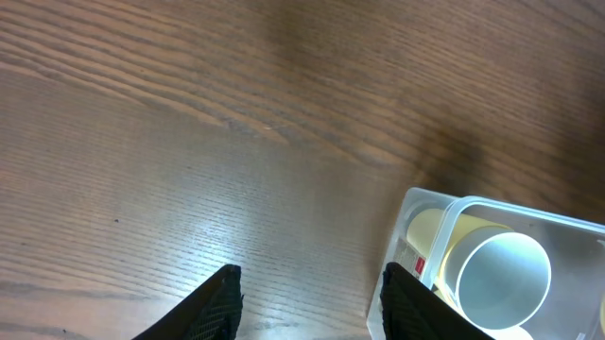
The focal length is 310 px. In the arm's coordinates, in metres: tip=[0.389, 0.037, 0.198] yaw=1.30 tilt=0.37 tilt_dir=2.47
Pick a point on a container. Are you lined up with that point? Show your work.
Container: at (570, 237)
Spot straight below the gripper: (272, 179)
Error right in the image: about 0.344 m
Error up in the image: about -0.073 m
Image right, in the arm's axes = (cos(yaw), sin(yaw)) = (cos(1.30), sin(1.30)) = (0.267, 0.964)
Image up, in the arm's axes = (-sin(yaw), cos(yaw)) = (-0.964, 0.267)
Move = error right * image right + error up * image up = 0.344 * (0.267, 0.964) + (-0.073) * (-0.964, 0.267) = (0.162, 0.312) m
New position = tip + move = (0.389, 0.037) + (0.162, 0.312) = (0.551, 0.349) m
Distance to move = sqrt(0.162^2 + 0.312^2) = 0.352 m
Lined up (within 0.02 m)? 0.352 >= 0.02, so no
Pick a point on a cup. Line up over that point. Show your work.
Cup: at (496, 267)
Spot straight below the gripper: (272, 179)
Error right in the image: about 0.178 m
Error up in the image: about -0.063 m
Image right, in the arm's axes = (cos(yaw), sin(yaw)) = (cos(1.30), sin(1.30)) = (0.267, 0.964)
Image up, in the arm's axes = (-sin(yaw), cos(yaw)) = (-0.964, 0.267)
Move = error right * image right + error up * image up = 0.178 * (0.267, 0.964) + (-0.063) * (-0.964, 0.267) = (0.108, 0.155) m
New position = tip + move = (0.389, 0.037) + (0.108, 0.155) = (0.497, 0.192) m
Distance to move = sqrt(0.108^2 + 0.155^2) = 0.189 m
Lined up to begin with (within 0.02 m)? 0.189 >= 0.02, so no
